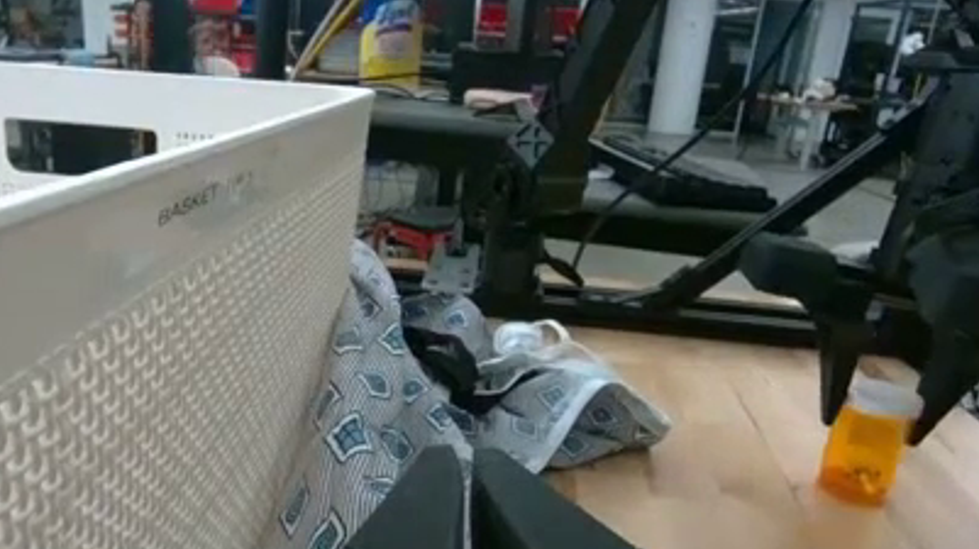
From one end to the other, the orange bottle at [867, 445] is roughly 7.7 centimetres.
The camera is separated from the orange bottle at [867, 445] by 47.0 centimetres.
